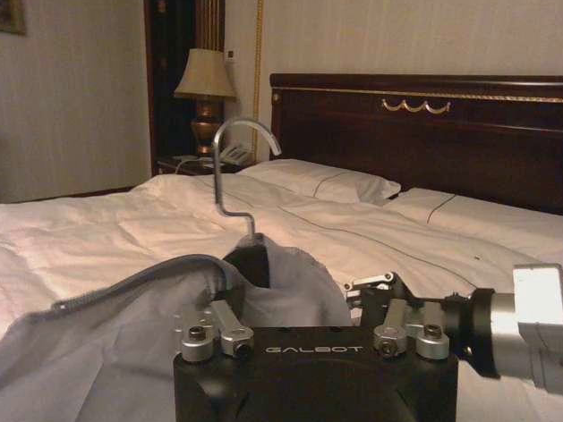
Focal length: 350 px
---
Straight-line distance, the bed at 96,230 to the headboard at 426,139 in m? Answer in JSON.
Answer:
{"estimate_m": 1.51}
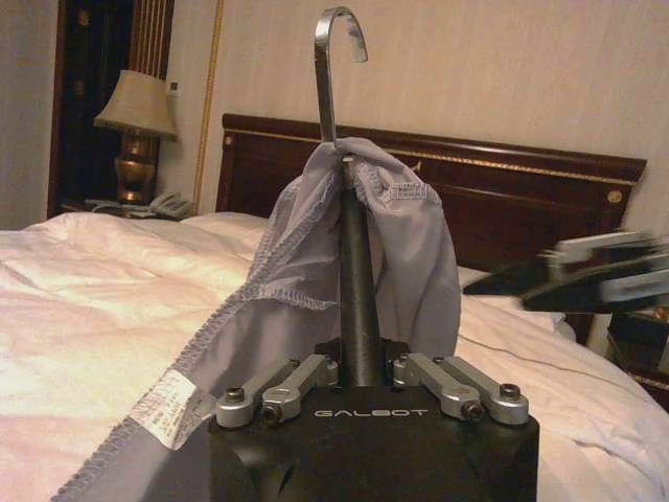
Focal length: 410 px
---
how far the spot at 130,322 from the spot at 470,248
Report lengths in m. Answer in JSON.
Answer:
{"estimate_m": 1.40}
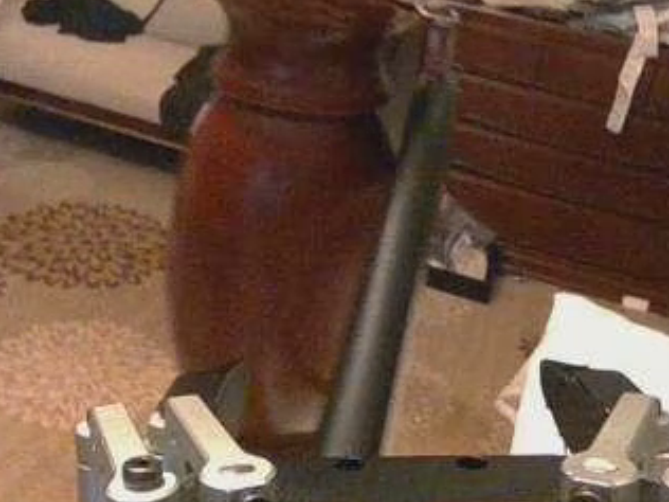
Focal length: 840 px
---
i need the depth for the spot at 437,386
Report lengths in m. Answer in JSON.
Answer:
{"estimate_m": 2.35}
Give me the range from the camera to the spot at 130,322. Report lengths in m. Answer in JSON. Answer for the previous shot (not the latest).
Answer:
{"estimate_m": 0.77}
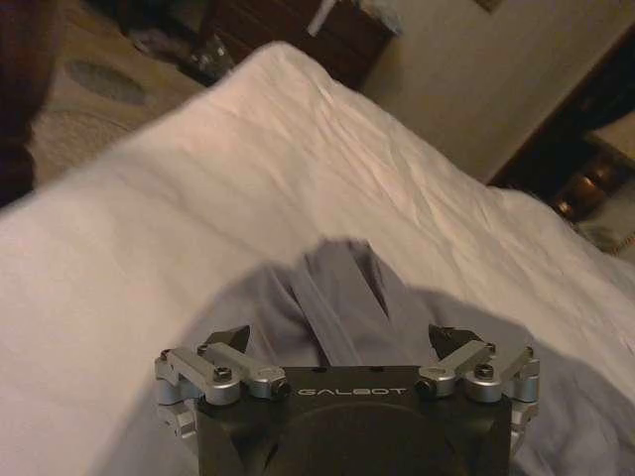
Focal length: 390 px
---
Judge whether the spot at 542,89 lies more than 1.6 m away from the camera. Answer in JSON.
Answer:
{"estimate": true}
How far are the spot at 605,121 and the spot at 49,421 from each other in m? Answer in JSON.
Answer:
{"estimate_m": 3.80}
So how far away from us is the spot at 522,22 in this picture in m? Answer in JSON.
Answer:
{"estimate_m": 3.05}
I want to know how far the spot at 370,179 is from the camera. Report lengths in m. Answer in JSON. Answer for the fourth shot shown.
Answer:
{"estimate_m": 0.75}
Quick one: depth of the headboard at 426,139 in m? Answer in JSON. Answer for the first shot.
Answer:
{"estimate_m": 1.74}
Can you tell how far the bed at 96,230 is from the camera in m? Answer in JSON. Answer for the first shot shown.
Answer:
{"estimate_m": 1.14}
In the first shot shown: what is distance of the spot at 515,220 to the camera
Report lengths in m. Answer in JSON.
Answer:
{"estimate_m": 1.28}
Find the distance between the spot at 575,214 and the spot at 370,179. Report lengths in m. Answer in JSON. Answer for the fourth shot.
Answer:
{"estimate_m": 2.23}
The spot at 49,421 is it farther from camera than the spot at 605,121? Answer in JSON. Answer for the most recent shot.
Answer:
{"estimate": false}
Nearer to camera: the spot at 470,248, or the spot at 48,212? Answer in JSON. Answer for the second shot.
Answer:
{"estimate": "spot at 470,248"}
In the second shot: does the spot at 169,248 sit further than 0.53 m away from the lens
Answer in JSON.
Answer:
{"estimate": true}
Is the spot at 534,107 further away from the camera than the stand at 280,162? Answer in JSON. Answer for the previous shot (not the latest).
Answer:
{"estimate": true}
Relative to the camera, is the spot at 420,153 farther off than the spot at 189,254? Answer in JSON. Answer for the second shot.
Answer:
{"estimate": true}
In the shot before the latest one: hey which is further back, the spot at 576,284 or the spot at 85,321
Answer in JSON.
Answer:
{"estimate": "spot at 576,284"}
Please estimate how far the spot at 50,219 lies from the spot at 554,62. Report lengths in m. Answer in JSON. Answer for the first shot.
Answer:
{"estimate_m": 2.00}
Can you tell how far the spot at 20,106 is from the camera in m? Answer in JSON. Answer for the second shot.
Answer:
{"estimate_m": 2.97}
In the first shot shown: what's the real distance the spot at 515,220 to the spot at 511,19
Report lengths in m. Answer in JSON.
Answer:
{"estimate_m": 0.87}
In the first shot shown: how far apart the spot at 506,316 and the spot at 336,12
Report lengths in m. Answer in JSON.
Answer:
{"estimate_m": 2.14}
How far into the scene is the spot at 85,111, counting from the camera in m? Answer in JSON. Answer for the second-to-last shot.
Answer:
{"estimate_m": 3.07}
